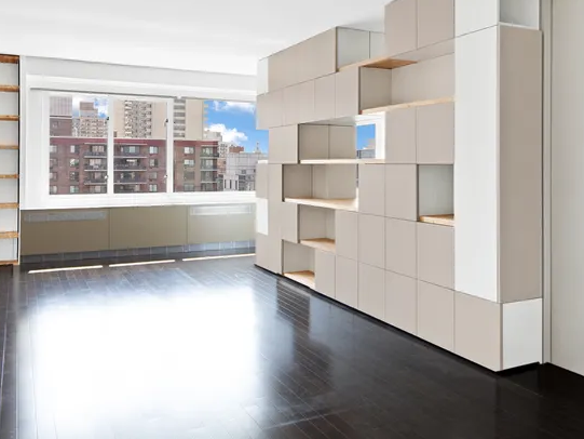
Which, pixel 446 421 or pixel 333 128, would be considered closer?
pixel 446 421

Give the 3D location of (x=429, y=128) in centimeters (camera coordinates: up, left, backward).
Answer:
(67, -96, -410)

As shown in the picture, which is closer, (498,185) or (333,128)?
(498,185)

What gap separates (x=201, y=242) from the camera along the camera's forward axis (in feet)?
27.0

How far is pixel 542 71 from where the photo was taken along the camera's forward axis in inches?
146

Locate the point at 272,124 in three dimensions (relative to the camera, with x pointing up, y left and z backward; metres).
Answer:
(1.09, 0.23, -6.43)

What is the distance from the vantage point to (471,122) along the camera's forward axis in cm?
374

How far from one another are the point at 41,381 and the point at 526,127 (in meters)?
3.34

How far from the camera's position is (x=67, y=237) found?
7.46m

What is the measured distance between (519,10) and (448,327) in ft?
6.87

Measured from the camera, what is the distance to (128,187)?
324 inches

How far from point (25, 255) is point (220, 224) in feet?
8.40

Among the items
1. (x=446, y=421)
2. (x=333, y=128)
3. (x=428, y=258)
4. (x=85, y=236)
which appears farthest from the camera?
(x=85, y=236)

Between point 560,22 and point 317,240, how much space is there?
122 inches

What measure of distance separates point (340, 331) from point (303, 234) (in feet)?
5.56

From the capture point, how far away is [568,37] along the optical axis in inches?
139

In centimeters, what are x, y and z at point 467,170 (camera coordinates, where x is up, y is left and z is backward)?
(34, -112, -378)

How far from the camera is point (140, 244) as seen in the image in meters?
7.84

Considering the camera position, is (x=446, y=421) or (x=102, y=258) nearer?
(x=446, y=421)

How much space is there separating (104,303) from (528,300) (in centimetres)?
365

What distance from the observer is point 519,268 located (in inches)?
146

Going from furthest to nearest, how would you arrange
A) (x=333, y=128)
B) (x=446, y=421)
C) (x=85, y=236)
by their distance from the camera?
(x=85, y=236), (x=333, y=128), (x=446, y=421)

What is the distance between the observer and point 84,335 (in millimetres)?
4453
